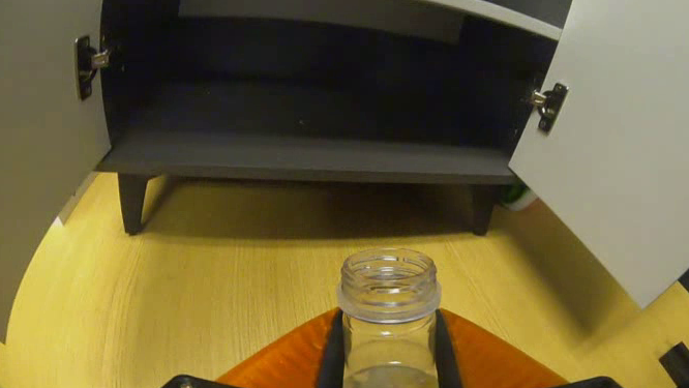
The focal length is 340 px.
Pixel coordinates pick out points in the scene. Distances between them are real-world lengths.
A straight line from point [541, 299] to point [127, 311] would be 0.461 m long.
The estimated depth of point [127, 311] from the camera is 0.264 m.
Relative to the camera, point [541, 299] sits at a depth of 0.328 m.
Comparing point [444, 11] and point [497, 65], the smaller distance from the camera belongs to point [497, 65].
